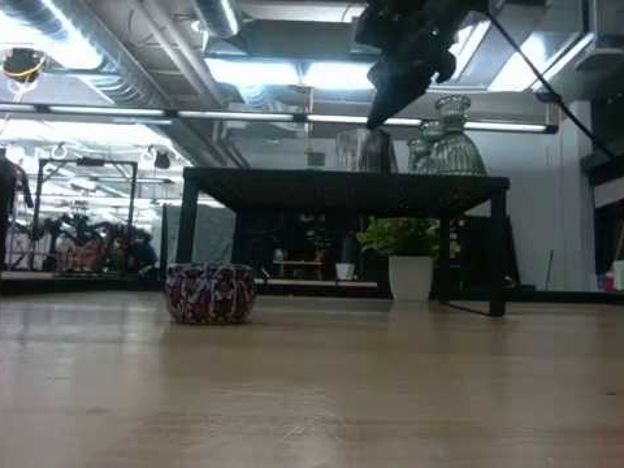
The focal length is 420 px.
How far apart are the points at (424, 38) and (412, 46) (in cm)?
1.5
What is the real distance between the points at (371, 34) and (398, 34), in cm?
3.3
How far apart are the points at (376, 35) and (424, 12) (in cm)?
6.8
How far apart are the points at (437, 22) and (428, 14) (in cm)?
1.5
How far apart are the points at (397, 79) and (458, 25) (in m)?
0.11
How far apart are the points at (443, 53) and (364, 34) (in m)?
0.12
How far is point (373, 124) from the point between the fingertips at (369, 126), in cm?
1.1
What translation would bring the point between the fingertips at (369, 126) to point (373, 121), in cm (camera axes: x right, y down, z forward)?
0.4, -0.4, -1.1
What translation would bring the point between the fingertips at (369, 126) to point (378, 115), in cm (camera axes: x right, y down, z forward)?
1.1, -1.1, -1.4
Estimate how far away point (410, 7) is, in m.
0.56
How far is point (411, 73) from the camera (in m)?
0.51
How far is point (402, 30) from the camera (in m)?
0.51
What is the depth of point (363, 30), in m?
0.51
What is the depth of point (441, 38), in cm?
52.2
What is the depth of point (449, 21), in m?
0.52
